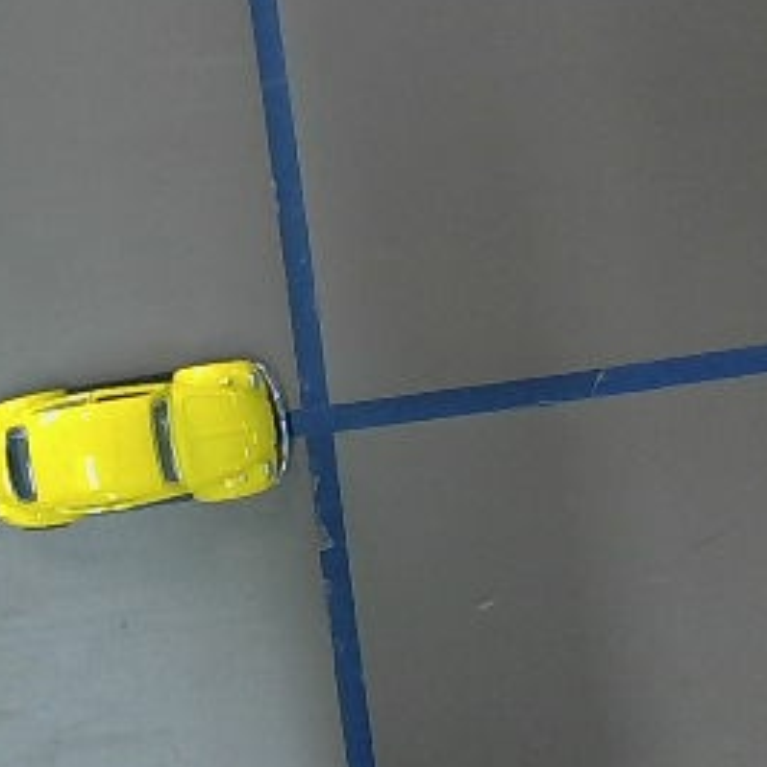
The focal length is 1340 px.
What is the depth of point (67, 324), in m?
0.482
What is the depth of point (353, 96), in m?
0.473
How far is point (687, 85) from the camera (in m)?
0.469
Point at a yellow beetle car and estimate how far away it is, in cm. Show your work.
Pixel: (203, 433)
Endpoints: (117, 385), (136, 505)
Size in the image = sqrt((136 - 117)^2 + (505 - 385)^2) = 121 px
Actual size: about 4.1 cm
Depth = focal length * actual size / size in the image = 1340 * 4.1 / 121 = 45.4 cm
